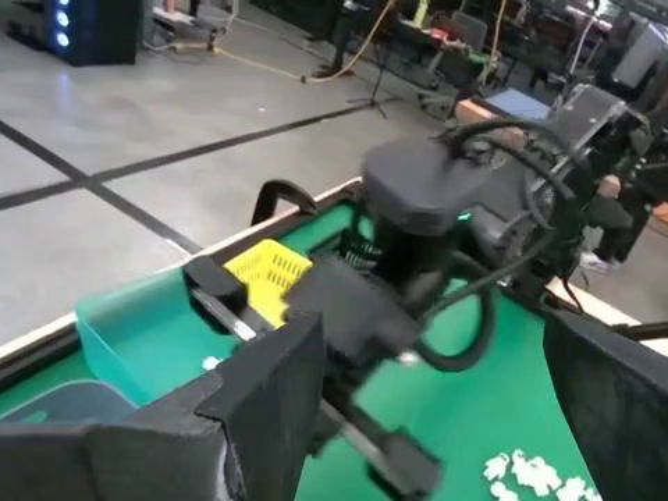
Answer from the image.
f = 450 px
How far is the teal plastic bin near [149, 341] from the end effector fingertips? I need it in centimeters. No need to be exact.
Around 44 centimeters, I'd say.
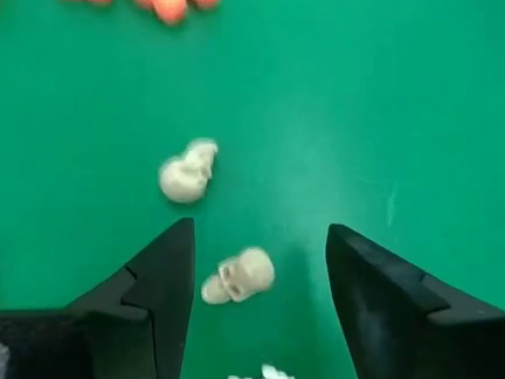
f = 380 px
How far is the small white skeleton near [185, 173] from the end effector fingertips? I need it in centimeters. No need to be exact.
Around 4 centimeters, I'd say.
